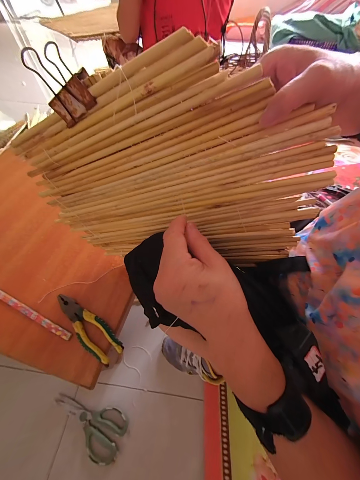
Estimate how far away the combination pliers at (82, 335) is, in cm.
38.0
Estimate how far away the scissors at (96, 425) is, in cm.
47.1
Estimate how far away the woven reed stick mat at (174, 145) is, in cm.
26.9
